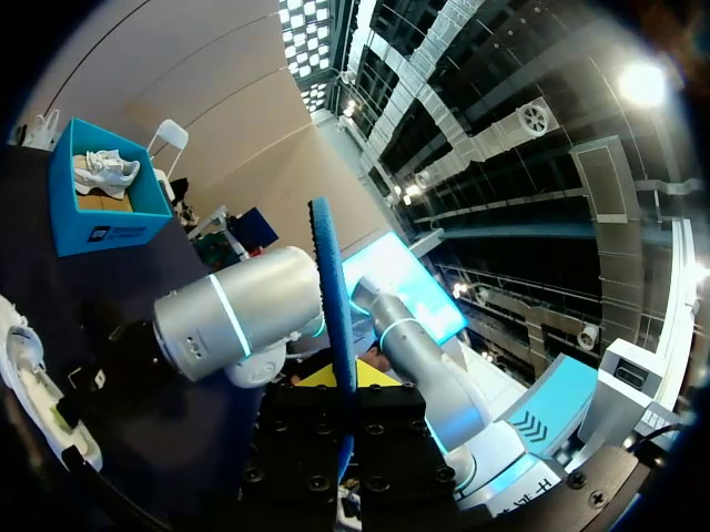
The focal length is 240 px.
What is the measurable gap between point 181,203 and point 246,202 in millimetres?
718

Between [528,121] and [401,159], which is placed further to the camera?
[401,159]

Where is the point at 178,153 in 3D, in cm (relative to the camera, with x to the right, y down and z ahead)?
(-184.2, -124.4, 172.7)

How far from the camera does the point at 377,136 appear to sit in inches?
297.45

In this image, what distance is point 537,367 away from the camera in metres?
5.820

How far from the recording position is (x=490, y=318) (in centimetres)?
805.3

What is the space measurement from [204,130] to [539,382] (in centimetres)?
393.4

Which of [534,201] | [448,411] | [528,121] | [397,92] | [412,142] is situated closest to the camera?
[448,411]

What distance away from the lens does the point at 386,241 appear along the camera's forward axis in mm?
1972

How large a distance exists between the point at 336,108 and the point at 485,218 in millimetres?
7364

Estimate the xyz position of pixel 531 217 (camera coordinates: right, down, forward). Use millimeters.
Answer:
(4306, -1290, 4332)

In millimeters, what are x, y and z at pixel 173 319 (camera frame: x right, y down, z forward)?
(-165, 45, 166)

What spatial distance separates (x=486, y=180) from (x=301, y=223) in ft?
18.119

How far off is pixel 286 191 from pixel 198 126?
121.3cm

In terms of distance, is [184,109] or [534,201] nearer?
[184,109]

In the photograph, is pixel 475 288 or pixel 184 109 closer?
pixel 184 109

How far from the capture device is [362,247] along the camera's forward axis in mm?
2222

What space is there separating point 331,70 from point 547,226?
8.546 metres

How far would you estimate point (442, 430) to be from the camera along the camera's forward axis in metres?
0.243

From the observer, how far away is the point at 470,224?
6684mm

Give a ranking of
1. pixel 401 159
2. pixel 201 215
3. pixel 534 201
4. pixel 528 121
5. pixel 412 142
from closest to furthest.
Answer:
1. pixel 201 215
2. pixel 528 121
3. pixel 534 201
4. pixel 412 142
5. pixel 401 159

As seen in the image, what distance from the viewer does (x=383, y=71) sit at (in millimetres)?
5107

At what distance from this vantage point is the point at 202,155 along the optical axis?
1.844m
